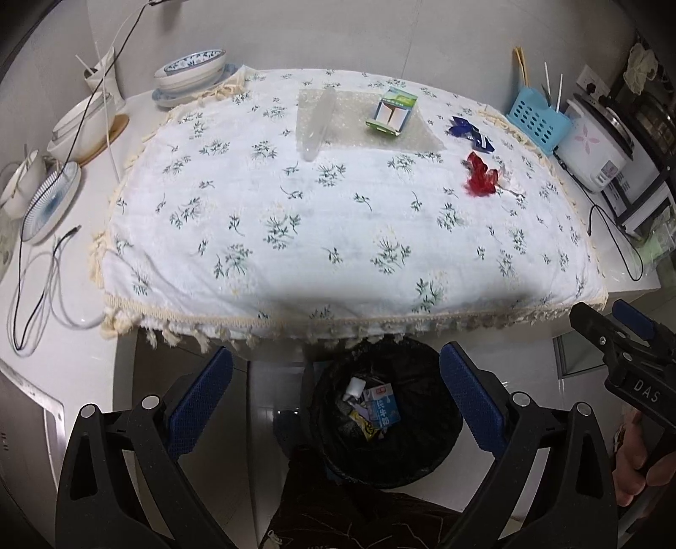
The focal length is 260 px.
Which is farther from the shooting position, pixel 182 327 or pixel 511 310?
pixel 511 310

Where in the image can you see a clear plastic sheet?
(360, 125)

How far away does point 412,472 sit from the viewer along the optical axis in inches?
13.97

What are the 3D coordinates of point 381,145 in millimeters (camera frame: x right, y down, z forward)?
(68, -193, 343)

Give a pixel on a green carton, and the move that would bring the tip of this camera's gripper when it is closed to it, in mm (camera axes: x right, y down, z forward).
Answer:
(392, 111), offset (84, -282, 192)

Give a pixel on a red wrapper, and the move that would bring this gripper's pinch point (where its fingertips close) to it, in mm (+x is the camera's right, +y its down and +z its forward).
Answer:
[481, 175], offset (216, -186, 191)

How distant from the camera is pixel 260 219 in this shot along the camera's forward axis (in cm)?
26.7

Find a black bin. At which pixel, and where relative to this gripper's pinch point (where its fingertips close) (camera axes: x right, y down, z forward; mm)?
(387, 414), offset (129, 307, 448)

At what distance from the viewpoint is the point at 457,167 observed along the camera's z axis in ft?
1.14

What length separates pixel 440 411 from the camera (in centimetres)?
44.8

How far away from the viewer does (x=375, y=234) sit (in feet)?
0.90

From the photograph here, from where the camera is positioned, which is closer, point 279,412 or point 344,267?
point 344,267

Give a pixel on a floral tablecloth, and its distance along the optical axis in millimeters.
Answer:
(296, 237), 262 millimeters

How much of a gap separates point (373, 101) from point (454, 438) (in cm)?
64.6

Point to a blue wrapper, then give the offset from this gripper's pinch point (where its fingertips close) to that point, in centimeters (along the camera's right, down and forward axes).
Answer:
[471,132], offset (25.0, -30.2, 24.5)

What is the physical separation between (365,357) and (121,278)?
1.277 feet

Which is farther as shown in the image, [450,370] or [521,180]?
[521,180]

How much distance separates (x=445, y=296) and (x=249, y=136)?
340mm

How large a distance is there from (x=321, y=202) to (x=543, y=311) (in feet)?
1.19

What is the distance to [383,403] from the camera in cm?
59.1

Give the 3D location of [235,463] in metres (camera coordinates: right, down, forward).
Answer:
(-0.324, 0.601, 0.641)

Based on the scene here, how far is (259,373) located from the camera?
3.139 feet

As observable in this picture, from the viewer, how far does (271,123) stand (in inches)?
13.57
